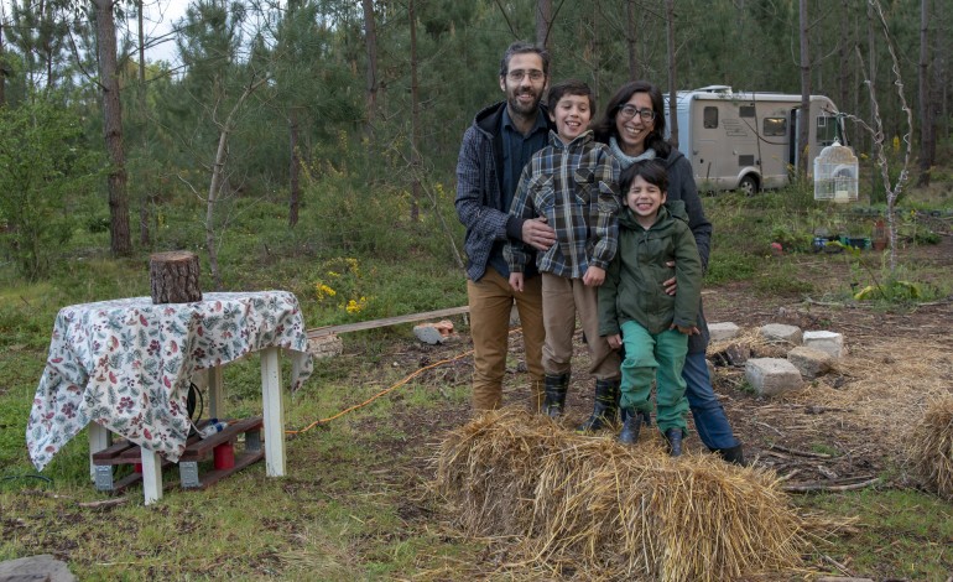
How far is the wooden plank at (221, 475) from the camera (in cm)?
432.2
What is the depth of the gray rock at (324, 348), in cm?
685.7
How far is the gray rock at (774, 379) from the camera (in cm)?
527.7
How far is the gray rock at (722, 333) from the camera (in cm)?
636.7
